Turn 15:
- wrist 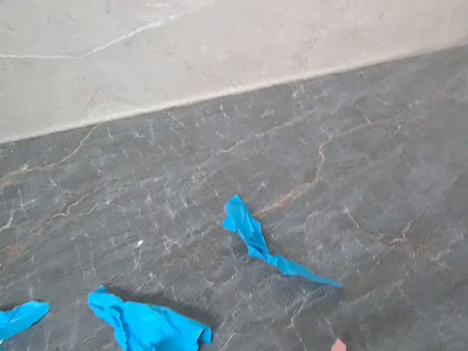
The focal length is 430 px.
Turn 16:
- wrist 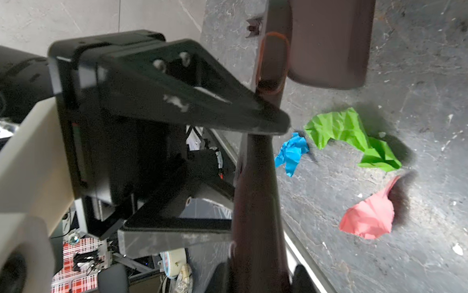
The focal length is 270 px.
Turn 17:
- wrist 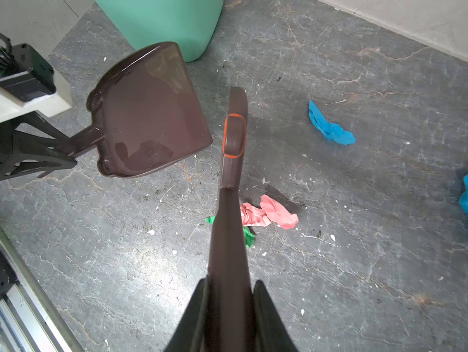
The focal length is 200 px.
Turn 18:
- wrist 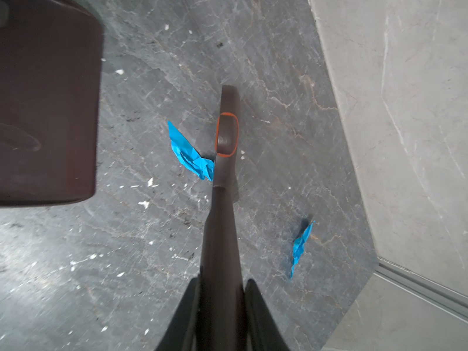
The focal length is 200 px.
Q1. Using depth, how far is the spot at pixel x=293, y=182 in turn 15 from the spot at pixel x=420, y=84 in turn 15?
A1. In the real scene, the spot at pixel x=293, y=182 in turn 15 and the spot at pixel x=420, y=84 in turn 15 are separated by 17.9 cm, point to point.

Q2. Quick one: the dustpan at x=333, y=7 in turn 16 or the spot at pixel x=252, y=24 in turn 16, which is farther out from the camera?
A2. Of the spot at pixel x=252, y=24 in turn 16 and the dustpan at x=333, y=7 in turn 16, the one with the larger depth is the spot at pixel x=252, y=24 in turn 16.

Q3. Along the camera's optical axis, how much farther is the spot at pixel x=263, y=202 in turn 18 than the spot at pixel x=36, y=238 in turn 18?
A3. The camera's distance to the spot at pixel x=263, y=202 in turn 18 is greater than its distance to the spot at pixel x=36, y=238 in turn 18 by 13.6 cm.

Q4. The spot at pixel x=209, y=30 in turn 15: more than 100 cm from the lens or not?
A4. No.

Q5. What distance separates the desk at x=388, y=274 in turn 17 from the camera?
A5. Relative to the camera, the desk at x=388, y=274 in turn 17 sits at a depth of 26.8 cm.

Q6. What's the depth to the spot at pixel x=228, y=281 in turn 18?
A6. In camera coordinates, the spot at pixel x=228, y=281 in turn 18 has a depth of 8.4 cm.

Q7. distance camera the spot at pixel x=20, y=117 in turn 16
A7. The camera sees the spot at pixel x=20, y=117 in turn 16 at a depth of 15.2 cm.

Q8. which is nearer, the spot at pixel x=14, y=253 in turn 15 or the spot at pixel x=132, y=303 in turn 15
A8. Comparing how far the spot at pixel x=14, y=253 in turn 15 and the spot at pixel x=132, y=303 in turn 15 are from the camera, the nearer is the spot at pixel x=132, y=303 in turn 15.

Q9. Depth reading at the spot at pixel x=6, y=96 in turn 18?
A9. Along the camera's viewing axis, the spot at pixel x=6, y=96 in turn 18 is 15.4 cm out.

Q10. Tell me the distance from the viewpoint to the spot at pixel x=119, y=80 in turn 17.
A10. The spot at pixel x=119, y=80 in turn 17 sits 27.3 cm from the camera.

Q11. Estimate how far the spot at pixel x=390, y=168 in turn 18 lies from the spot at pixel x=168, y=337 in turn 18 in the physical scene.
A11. In the real scene, the spot at pixel x=168, y=337 in turn 18 and the spot at pixel x=390, y=168 in turn 18 are separated by 46.7 cm, point to point.

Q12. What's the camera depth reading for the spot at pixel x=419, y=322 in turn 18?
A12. From the look of it, the spot at pixel x=419, y=322 in turn 18 is 46.6 cm from the camera.

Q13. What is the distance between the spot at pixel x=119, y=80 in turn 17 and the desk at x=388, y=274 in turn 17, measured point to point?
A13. Measured point to point, the spot at pixel x=119, y=80 in turn 17 and the desk at x=388, y=274 in turn 17 are 44.6 cm apart.

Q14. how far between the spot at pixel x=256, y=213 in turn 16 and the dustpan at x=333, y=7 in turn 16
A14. The distance from the spot at pixel x=256, y=213 in turn 16 to the dustpan at x=333, y=7 in turn 16 is 29.8 cm.

